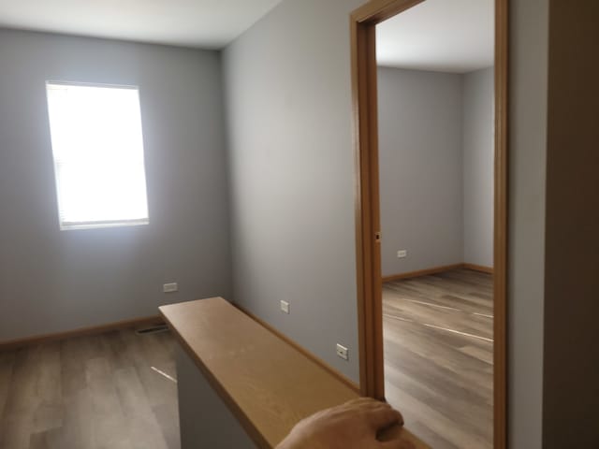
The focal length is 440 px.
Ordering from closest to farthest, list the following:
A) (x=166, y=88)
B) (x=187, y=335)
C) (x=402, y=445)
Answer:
1. (x=402, y=445)
2. (x=187, y=335)
3. (x=166, y=88)

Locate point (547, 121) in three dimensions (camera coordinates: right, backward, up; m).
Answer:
(0.87, -1.54, 0.36)

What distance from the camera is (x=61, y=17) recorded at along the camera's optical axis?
11.3 ft

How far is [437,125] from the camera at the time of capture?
593cm

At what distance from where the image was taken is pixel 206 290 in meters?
4.69

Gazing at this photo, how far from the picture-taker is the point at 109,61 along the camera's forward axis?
4051 millimetres

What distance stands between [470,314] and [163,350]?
2.88 metres

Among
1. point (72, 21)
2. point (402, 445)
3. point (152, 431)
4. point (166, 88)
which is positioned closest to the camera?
point (402, 445)

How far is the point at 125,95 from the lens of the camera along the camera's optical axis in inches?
166

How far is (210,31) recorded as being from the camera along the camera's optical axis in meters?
3.91

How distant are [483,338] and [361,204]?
1.89 m

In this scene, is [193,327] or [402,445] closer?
[402,445]

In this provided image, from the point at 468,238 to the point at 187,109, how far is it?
13.7 ft

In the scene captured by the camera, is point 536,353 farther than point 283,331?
No

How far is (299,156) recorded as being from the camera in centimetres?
327

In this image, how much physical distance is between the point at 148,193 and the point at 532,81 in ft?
11.9

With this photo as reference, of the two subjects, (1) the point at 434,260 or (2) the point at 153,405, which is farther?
(1) the point at 434,260

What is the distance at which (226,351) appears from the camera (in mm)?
1401

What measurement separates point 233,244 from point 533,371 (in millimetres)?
3474

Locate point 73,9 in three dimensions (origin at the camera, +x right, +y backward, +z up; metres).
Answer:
(-1.70, -3.29, 1.61)

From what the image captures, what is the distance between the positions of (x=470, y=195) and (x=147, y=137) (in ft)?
14.1

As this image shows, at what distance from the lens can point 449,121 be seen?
6.00 meters

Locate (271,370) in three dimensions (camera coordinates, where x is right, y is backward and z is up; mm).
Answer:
(-78, -1233, -413)
